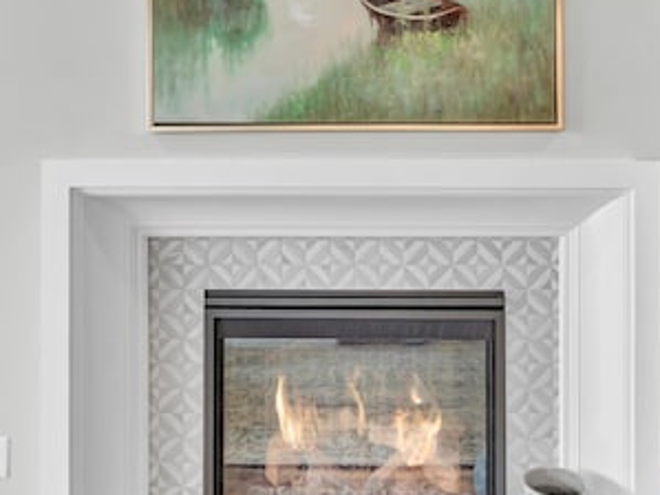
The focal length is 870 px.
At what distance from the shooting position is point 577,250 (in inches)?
97.4

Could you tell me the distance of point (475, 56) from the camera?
2.37 metres

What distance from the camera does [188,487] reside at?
2612 mm

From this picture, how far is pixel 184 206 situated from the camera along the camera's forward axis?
2.44 meters

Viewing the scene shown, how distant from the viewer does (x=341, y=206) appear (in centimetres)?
243

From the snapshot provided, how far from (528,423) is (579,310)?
367 mm

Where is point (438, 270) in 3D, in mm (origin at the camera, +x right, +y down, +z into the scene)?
(316, 64, 2545)

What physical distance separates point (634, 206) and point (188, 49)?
1.29m

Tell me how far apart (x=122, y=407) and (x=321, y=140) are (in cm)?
94

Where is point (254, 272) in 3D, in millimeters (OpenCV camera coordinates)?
(-218, 70, 2547)

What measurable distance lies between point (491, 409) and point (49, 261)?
4.34 feet

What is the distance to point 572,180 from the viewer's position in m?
2.33

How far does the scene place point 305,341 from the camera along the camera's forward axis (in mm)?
2594

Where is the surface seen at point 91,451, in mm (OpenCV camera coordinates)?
(-653, 554, 2448)

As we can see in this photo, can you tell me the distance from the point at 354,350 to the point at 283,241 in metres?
0.39

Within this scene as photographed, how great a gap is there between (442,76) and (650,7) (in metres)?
0.62

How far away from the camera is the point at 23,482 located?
8.40 feet

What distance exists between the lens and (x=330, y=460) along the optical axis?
266cm
